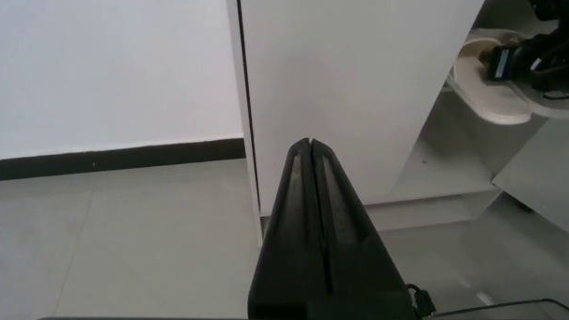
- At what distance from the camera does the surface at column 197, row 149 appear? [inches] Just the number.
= 32.3
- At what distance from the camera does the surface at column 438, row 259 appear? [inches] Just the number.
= 29.1
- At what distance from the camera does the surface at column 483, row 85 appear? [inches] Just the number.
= 18.0
